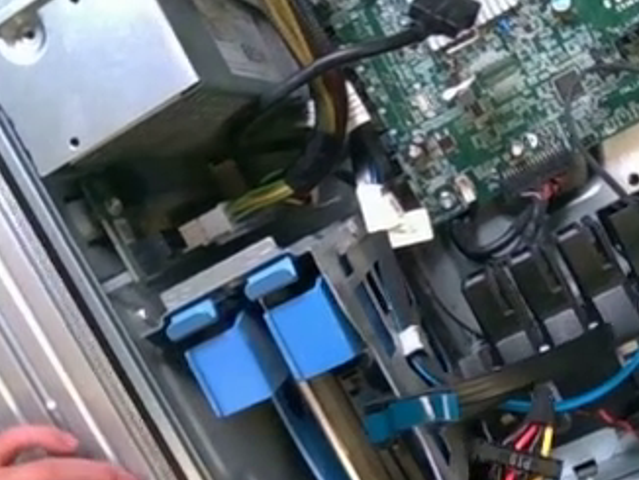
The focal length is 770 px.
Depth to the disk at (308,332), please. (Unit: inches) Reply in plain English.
It's 10.1 inches away.
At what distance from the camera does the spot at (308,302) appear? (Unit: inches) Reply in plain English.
About 10.0 inches.
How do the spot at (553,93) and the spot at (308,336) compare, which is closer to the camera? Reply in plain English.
The spot at (308,336) sits closer.
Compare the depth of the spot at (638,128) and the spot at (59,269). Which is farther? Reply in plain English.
The spot at (638,128) is further away.
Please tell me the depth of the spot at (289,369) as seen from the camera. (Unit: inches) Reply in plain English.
It's roughly 11.1 inches from the lens.
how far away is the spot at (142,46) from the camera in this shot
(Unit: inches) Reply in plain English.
9.6 inches from the camera.
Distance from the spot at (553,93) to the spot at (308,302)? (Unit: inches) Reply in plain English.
roughly 7.1 inches
